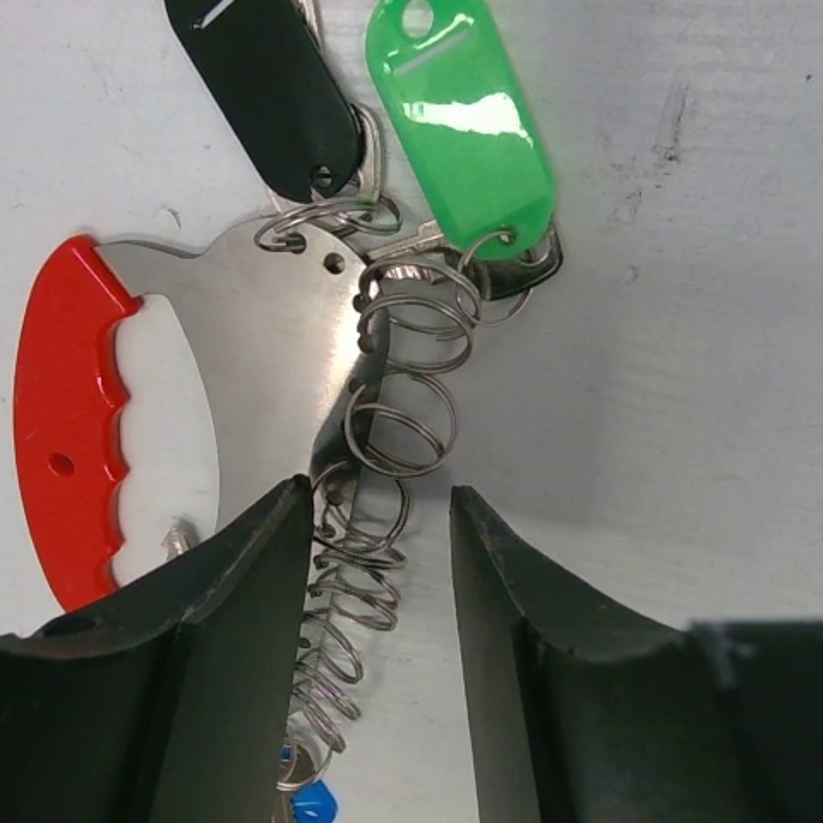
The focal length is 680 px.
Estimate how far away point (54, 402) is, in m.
0.165
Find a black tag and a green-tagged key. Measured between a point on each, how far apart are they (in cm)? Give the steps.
Black tag: at (256, 55), depth ≈ 12.0 cm
Green-tagged key: at (446, 84), depth ≈ 11.6 cm
Offset in the image plane ≈ 3.4 cm
Depth offset = 12.0 - 11.6 = 0.4 cm
Straight-line distance = sqrt(offset in the image plane^2 + depth offset^2) = sqrt(3.4^2 + 0.4^2) = 3.4 cm
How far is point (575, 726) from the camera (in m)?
0.050
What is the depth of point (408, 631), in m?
0.179
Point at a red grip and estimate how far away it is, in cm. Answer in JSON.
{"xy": [69, 390], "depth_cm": 16.3}
